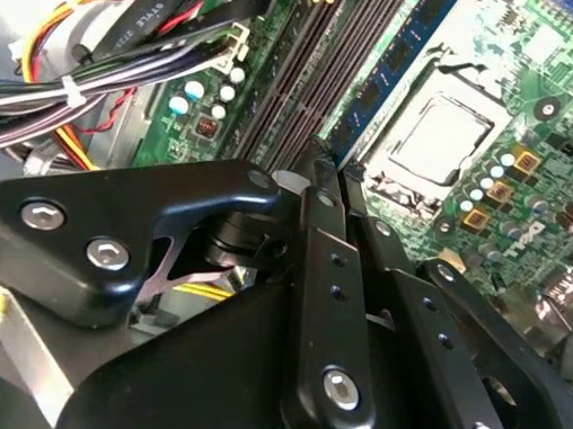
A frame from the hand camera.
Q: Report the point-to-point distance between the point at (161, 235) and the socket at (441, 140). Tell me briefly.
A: The distance from the point at (161, 235) to the socket at (441, 140) is 15.2 cm.
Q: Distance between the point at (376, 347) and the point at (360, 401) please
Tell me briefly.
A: The point at (376, 347) and the point at (360, 401) are 2.2 cm apart.
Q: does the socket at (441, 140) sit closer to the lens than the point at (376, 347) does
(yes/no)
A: No
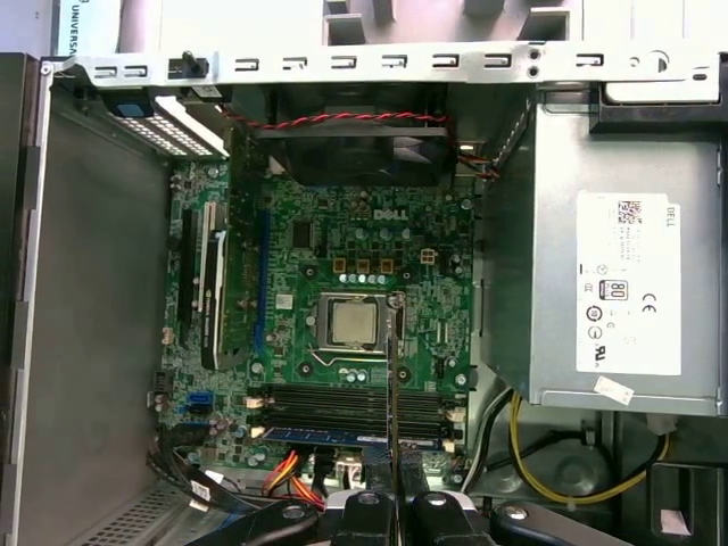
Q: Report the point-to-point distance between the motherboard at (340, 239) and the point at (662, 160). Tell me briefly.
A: The distance from the motherboard at (340, 239) to the point at (662, 160) is 21.6 cm.
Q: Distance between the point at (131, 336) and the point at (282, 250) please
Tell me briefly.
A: The point at (131, 336) and the point at (282, 250) are 12.7 cm apart.
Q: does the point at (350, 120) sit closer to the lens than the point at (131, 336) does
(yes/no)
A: Yes
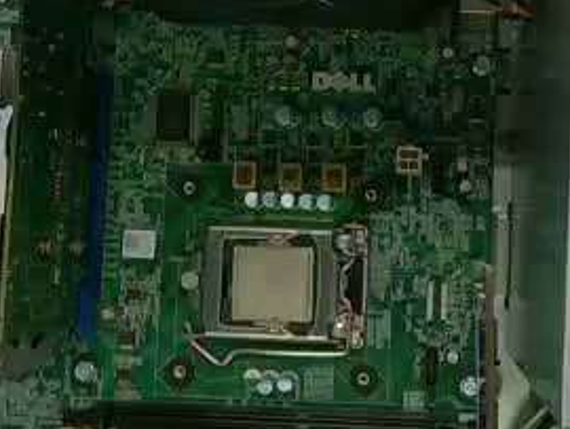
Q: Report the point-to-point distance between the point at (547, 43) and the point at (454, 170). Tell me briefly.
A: The distance from the point at (547, 43) to the point at (454, 170) is 9.9 cm.
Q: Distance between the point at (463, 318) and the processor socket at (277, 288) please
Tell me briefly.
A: The point at (463, 318) and the processor socket at (277, 288) are 7.6 cm apart.
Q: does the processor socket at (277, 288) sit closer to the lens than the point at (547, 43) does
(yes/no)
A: No
